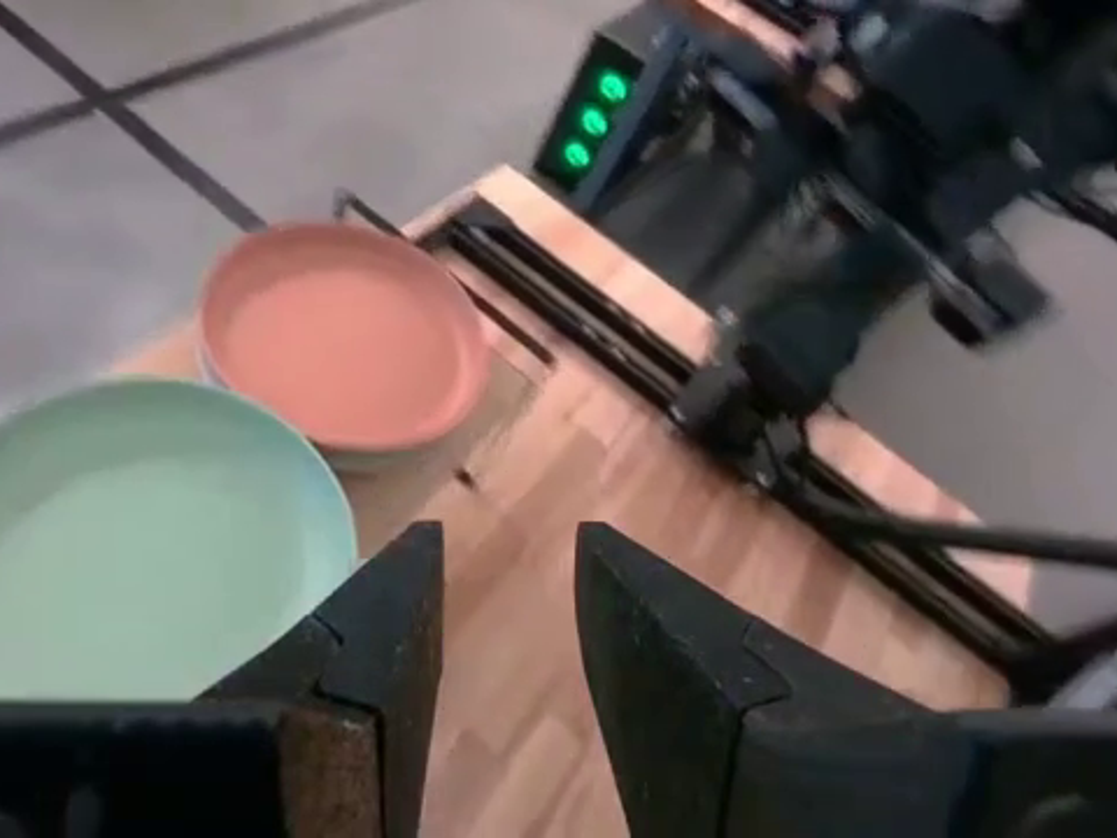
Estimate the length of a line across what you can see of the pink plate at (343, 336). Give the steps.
True size ≈ 18.7 cm
Opposite edges: (225, 255), (468, 410)
Size in pixels = √((468 - 225)² + (410 - 255)²) = 288 px
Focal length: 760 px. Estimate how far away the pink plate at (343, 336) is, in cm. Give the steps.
Depth = focal length × true size / size in pixels = 760 × 18.7 / 288 = 49.3 cm
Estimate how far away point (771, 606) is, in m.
0.70
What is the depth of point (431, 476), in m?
0.49
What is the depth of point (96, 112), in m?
1.94
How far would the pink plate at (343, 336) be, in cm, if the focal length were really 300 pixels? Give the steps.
Depth = focal length × true size / size in pixels = 300 × 18.7 / 288 = 19.5 cm
